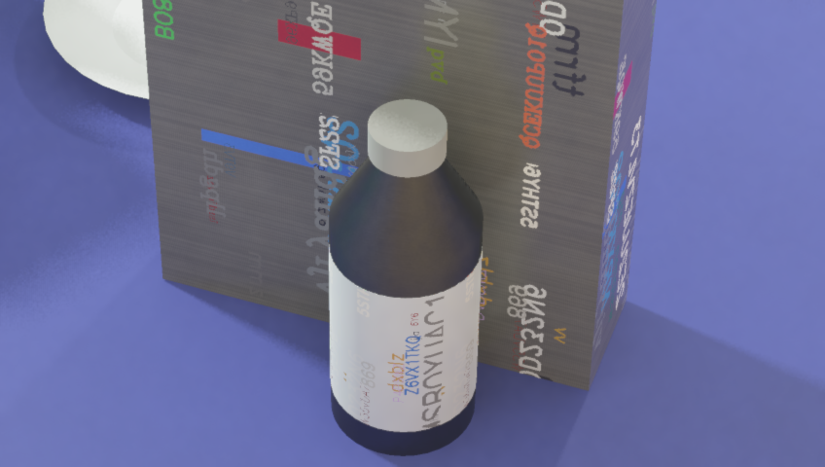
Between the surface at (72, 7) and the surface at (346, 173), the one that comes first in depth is the surface at (346, 173).
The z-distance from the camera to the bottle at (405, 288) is 0.989 m.
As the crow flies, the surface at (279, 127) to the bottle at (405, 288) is 0.097 m.
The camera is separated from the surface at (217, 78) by 1.034 m.
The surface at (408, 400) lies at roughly 1.033 m from the camera.
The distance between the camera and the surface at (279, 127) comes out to 1.041 m.
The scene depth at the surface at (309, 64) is 1.012 m.
